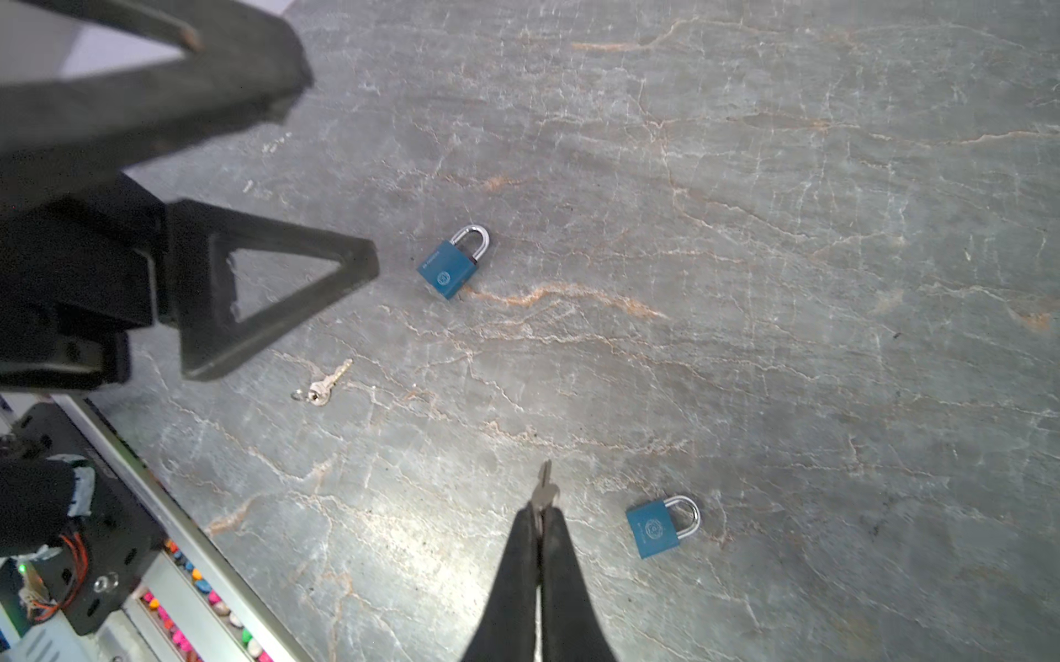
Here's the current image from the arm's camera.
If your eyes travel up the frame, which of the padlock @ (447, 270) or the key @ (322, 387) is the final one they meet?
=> The padlock
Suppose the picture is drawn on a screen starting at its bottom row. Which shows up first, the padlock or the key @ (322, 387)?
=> The key
